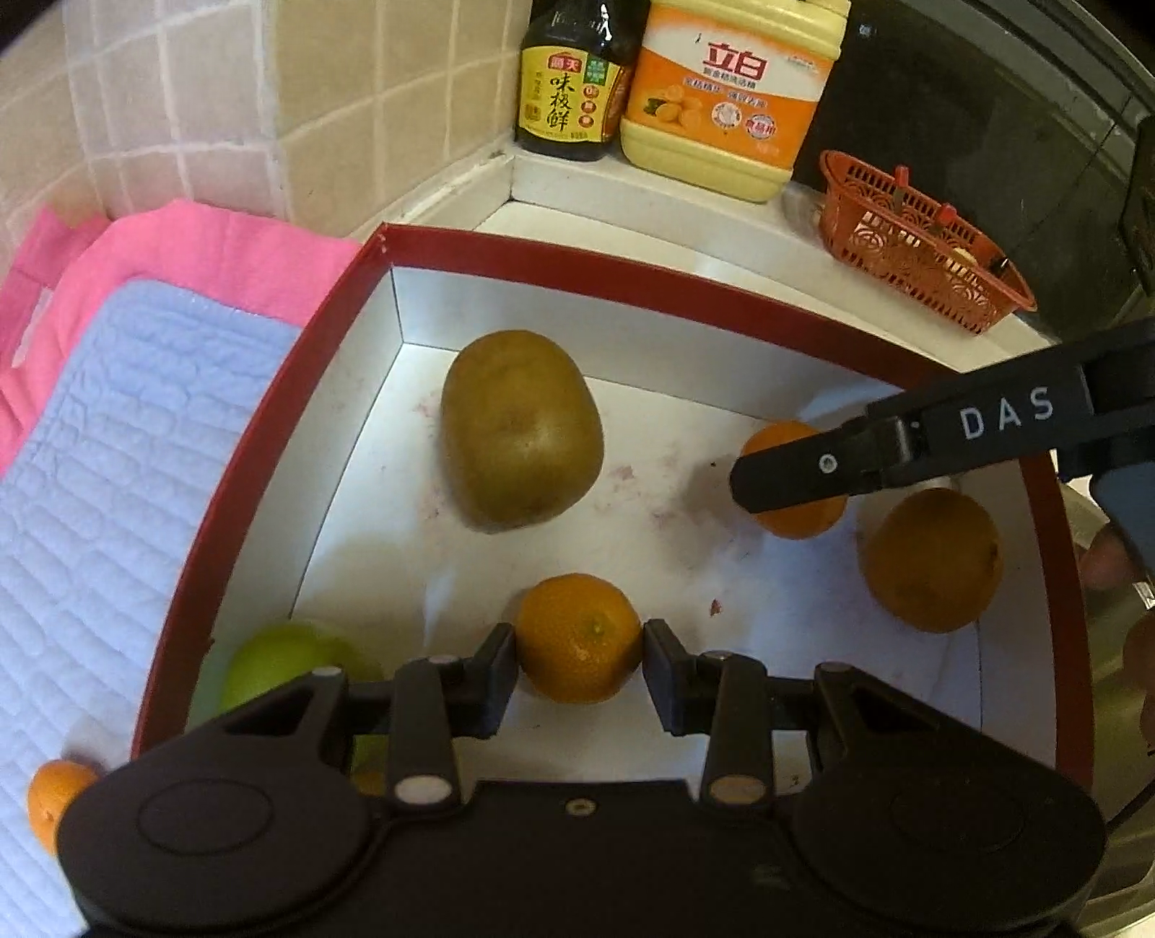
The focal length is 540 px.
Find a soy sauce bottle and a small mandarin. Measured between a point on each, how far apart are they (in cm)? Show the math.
Soy sauce bottle: pixel (574, 80), depth ≈ 30.9 cm
Small mandarin: pixel (578, 636), depth ≈ 13.2 cm
Gap across the image ≈ 34.4 cm
Depth gap = 30.9 - 13.2 = 17.7 cm
Straight-line distance = √(gap across the image² + depth gap²) = √(34.4² + 17.7²) = 38.7 cm
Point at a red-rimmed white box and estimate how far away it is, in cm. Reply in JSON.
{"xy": [621, 271], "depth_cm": 18.2}
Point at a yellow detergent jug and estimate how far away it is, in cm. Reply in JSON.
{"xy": [730, 94], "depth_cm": 29.9}
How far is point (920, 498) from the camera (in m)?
0.18
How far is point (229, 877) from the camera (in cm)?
3.7
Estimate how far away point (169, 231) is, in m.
0.18
